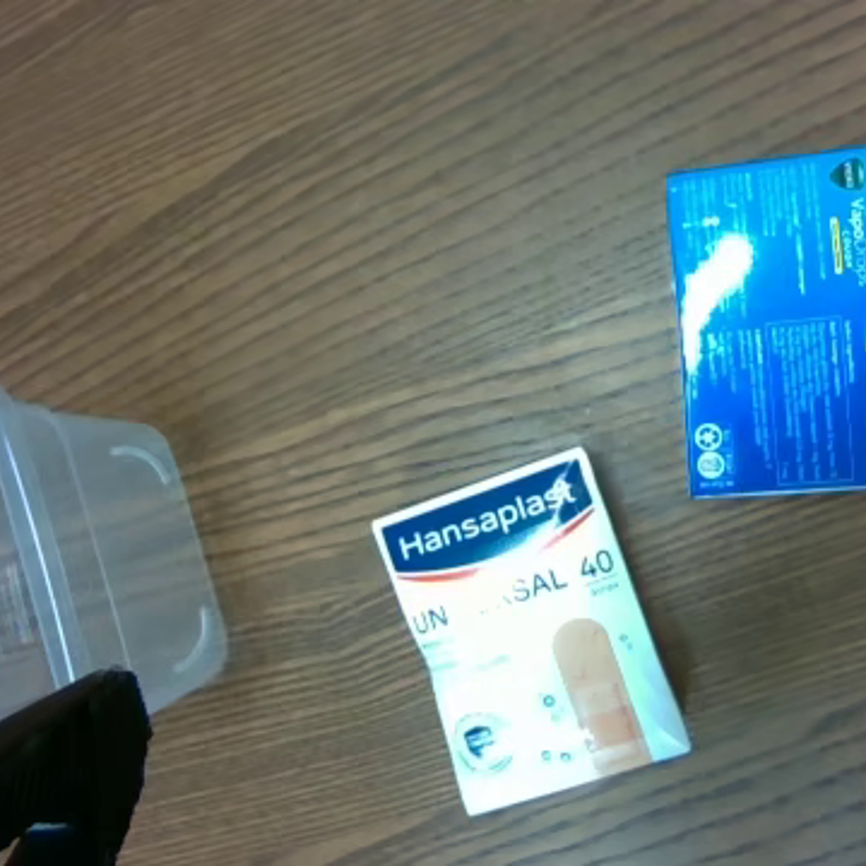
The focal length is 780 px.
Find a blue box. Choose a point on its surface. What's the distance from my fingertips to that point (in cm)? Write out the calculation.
Where the fingertips would meet: at (503, 716), depth ≈ 9.5 cm
Blue box: at (814, 410), depth ≈ 25.5 cm
Ahead = object depth − fingertip depth = 25.5 − 9.5 = 16.0 cm
Right of the fingertips ≈ 10.1 cm
Down from the fingertips ≈ -4.1 cm
Straight-line distance = √(ahead² + right² + down²) = √(16.0² + 10.1² + (-4.1)²) = 19.4 cm
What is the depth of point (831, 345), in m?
0.255
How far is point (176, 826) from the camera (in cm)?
32.8
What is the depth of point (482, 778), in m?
0.263
